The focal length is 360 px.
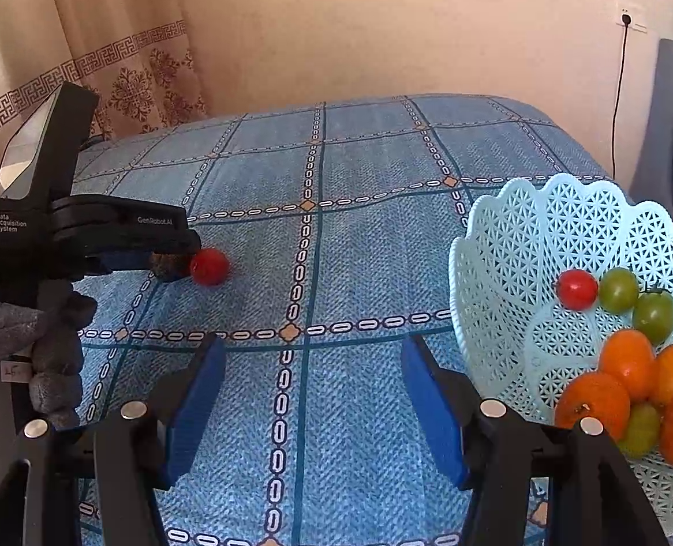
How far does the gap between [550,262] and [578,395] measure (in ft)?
0.340

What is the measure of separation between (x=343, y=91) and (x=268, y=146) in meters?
0.775

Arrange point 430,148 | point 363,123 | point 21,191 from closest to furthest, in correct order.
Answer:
point 21,191
point 430,148
point 363,123

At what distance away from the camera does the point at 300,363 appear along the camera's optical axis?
0.199 m

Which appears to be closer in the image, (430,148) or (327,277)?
(327,277)

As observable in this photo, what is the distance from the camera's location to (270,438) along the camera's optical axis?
168 mm

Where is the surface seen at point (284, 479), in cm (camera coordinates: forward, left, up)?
(15.2, 2.3, -10.2)

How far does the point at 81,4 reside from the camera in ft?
1.448

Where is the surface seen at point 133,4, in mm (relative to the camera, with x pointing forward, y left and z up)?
(695, 591, 796)

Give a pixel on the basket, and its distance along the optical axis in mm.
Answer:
(498, 276), 185 mm

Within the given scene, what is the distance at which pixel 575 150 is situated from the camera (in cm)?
32.1

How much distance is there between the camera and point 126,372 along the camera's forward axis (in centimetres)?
19.9

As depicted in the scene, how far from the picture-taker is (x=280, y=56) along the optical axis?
0.957 meters

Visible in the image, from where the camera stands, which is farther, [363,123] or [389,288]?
[363,123]

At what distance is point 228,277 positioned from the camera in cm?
25.4

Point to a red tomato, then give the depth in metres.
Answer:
(208, 266), 0.237 metres

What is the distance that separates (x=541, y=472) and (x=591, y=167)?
14.15 inches

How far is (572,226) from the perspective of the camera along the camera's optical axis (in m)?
0.201

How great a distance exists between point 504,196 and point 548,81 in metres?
1.127
